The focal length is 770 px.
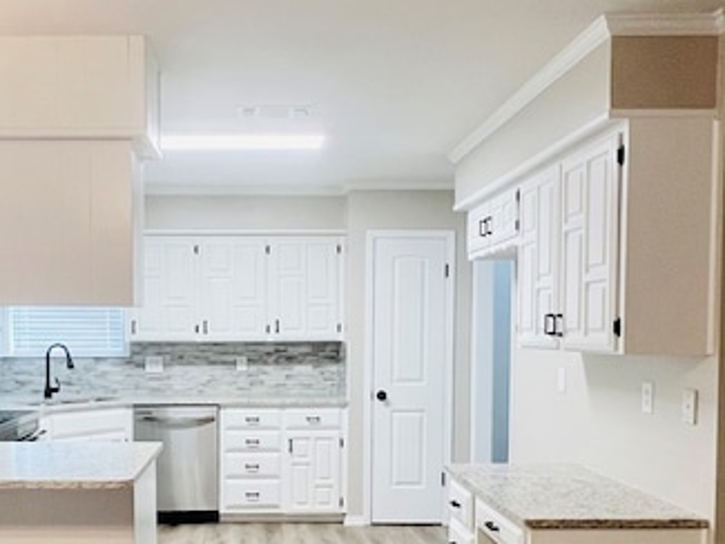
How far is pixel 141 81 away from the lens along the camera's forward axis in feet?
8.98

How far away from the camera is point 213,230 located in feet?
18.8

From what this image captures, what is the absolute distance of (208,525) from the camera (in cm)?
530

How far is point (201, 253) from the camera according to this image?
5.69 meters

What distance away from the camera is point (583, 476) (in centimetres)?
338

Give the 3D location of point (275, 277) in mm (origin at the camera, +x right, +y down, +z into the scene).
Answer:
(-661, 51, 5752)

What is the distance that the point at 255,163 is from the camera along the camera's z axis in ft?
16.0

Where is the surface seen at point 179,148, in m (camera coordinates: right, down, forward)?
(-1.03, -0.68, 4.31)

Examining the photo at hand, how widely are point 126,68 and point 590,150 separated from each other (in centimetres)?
170

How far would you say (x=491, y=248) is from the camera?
162 inches

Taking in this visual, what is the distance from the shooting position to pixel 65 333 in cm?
573

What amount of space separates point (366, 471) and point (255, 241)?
6.15ft

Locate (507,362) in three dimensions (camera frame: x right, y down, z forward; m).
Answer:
(1.03, 0.67, 5.71)

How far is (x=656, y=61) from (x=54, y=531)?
105 inches

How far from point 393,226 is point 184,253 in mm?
1548

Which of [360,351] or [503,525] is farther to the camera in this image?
[360,351]

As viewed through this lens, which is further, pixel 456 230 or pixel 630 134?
pixel 456 230

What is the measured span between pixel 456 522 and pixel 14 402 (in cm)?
329

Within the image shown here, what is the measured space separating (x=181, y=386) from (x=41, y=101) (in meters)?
3.50

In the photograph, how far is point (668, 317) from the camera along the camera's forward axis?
274 centimetres

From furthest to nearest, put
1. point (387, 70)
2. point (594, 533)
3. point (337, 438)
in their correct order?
point (337, 438) → point (387, 70) → point (594, 533)

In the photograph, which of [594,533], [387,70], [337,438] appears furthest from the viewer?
[337,438]

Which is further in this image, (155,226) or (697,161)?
(155,226)
